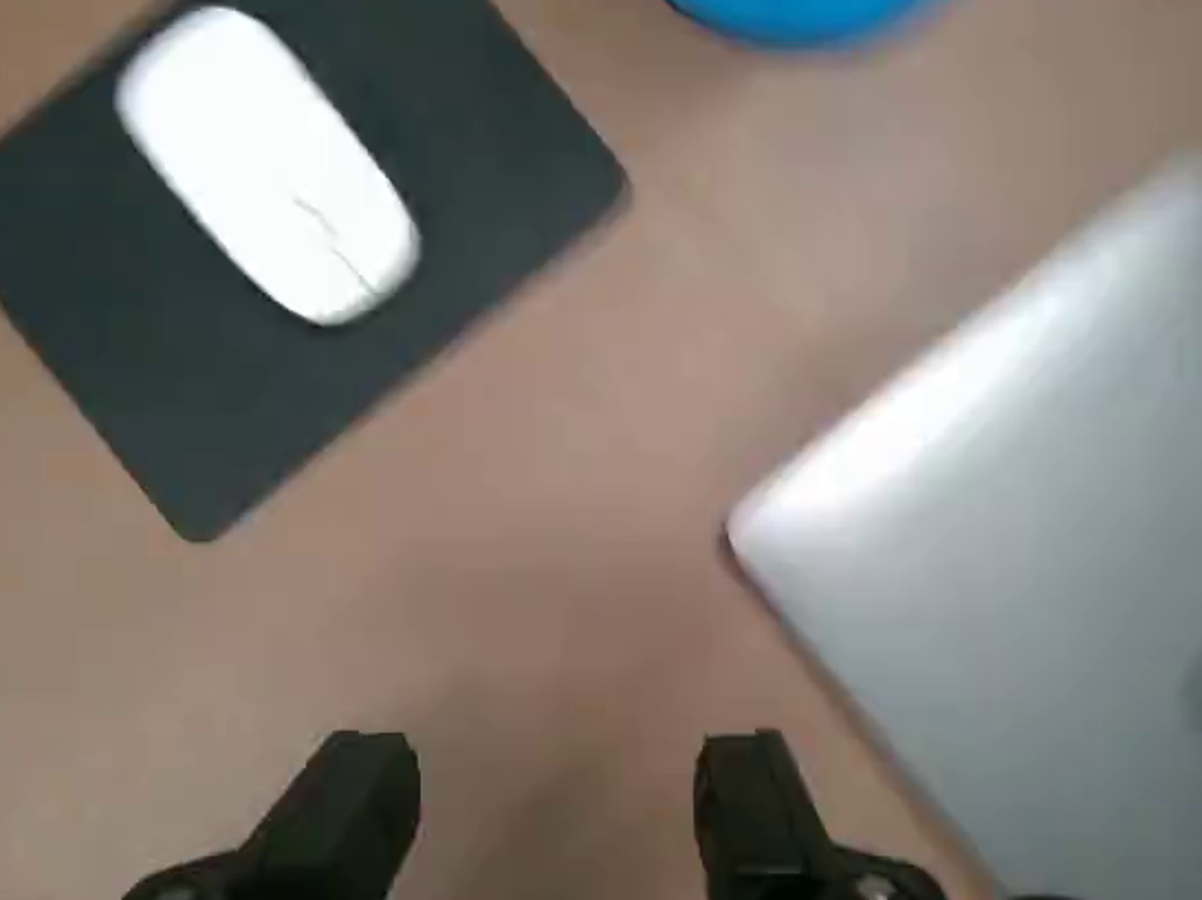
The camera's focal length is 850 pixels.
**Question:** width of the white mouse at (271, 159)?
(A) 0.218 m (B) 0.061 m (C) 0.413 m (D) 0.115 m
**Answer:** B

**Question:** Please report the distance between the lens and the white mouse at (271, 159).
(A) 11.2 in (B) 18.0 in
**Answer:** A

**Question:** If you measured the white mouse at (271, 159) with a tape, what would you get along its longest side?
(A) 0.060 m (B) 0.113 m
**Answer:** B

